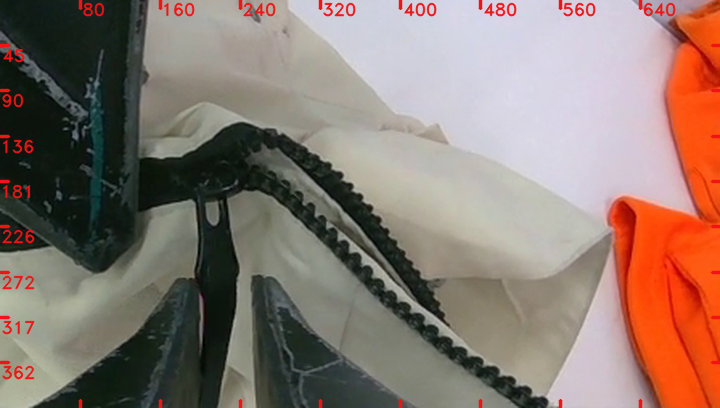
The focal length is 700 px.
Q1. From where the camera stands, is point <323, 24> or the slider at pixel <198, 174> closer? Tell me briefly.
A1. The slider at pixel <198, 174> is nearer the lens.

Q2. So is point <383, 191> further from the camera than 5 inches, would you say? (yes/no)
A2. yes

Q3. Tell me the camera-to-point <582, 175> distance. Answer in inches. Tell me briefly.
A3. Somewhere near 18.9 inches.

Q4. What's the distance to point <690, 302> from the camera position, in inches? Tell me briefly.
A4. 17.2 inches from the camera.

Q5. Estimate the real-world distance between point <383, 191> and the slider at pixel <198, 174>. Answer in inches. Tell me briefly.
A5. Around 3.1 inches, point to point.

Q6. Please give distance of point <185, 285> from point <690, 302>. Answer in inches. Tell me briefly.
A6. Best guess: 14.9 inches.

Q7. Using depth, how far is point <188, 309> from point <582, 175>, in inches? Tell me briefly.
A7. Just about 15.8 inches.

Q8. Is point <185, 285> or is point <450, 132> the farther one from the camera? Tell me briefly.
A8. It's point <450, 132>.

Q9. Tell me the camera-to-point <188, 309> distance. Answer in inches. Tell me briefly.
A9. 4.6 inches, roughly.

